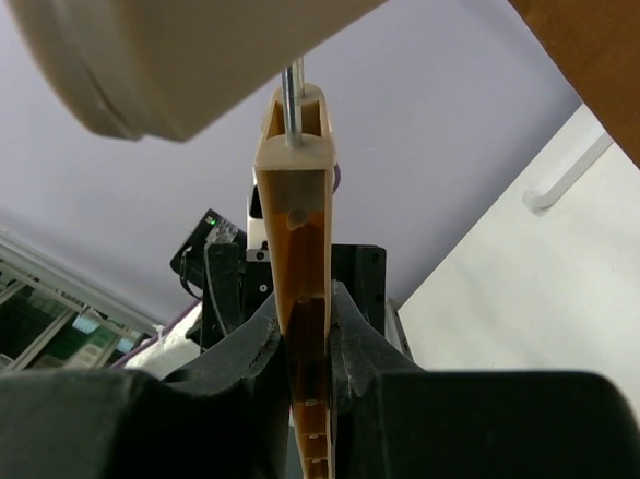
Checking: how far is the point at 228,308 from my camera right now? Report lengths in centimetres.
Roughly 29.5 centimetres.
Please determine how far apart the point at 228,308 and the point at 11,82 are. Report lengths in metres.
roughly 0.629 metres
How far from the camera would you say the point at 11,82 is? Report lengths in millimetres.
Close to 667 millimetres.
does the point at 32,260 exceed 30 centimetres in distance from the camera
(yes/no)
Yes
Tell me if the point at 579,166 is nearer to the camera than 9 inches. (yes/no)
No
